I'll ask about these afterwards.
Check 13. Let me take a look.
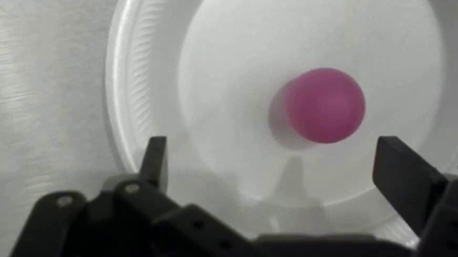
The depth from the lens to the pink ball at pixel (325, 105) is 18.0 cm.
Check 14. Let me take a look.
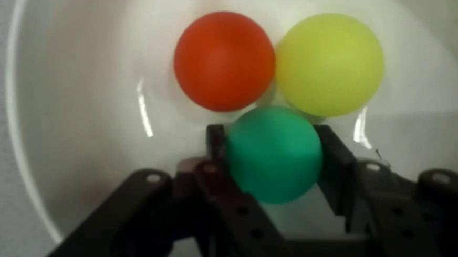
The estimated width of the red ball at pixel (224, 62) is 4.0 cm.
